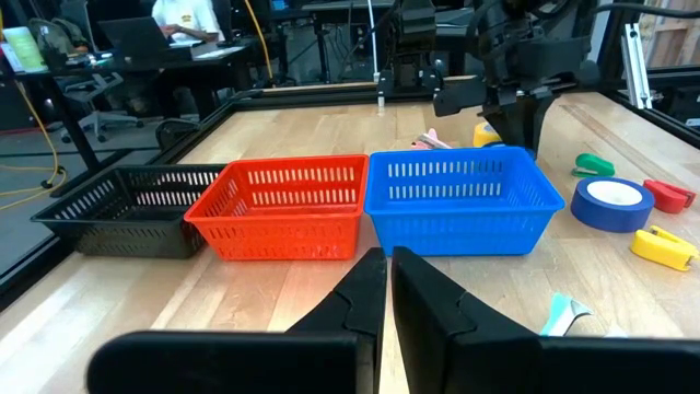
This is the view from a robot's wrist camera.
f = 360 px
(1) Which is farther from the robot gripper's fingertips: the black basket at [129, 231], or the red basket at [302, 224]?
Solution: The black basket
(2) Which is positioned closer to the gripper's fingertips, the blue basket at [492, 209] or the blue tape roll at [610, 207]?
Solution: The blue basket
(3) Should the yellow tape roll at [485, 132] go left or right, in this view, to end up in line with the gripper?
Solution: Left
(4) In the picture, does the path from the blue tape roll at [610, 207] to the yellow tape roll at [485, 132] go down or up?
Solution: Up
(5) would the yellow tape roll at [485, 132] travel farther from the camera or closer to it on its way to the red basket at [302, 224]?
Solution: Closer
